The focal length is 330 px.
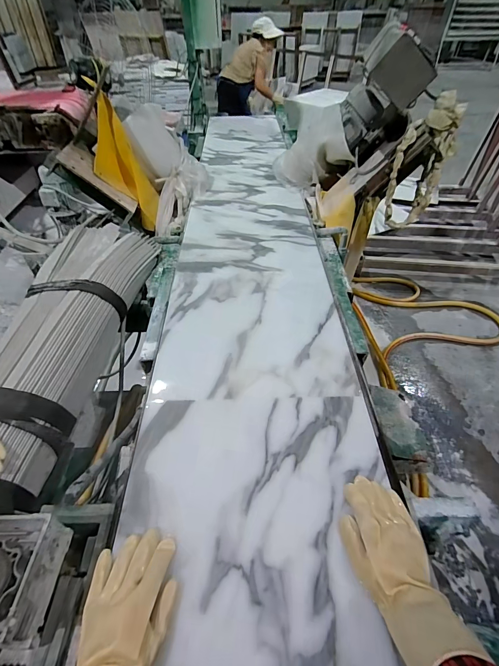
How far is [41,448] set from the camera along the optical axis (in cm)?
76.5

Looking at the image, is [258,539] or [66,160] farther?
[66,160]

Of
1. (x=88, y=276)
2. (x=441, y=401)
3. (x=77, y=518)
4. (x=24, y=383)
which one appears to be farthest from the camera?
(x=441, y=401)

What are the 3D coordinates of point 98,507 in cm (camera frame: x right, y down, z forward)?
(-27.3, 31.5, 60.5)

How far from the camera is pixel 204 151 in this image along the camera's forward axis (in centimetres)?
178.4

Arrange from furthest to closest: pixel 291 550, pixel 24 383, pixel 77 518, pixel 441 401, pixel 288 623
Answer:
pixel 441 401 > pixel 24 383 > pixel 77 518 > pixel 291 550 > pixel 288 623

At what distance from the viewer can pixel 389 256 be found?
2.394 metres

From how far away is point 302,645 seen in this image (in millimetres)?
436

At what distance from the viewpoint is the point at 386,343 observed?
181.1cm

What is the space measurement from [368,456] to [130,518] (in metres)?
0.422

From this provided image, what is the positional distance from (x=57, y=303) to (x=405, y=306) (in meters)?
1.868

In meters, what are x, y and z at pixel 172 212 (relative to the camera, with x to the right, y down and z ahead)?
(-0.314, -0.493, 1.369)

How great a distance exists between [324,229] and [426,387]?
93.6 centimetres

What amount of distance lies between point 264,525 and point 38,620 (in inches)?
13.27

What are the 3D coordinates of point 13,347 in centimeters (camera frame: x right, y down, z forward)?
(-61.7, 3.7, 87.6)

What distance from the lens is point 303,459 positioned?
60.9 cm

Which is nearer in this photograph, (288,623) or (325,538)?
(288,623)

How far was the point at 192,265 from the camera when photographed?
104.1 centimetres

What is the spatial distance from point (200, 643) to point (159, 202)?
1.337 meters

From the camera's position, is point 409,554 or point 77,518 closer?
point 409,554

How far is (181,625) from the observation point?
0.448 meters

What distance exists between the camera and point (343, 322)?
852mm

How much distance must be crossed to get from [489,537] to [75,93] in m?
3.234
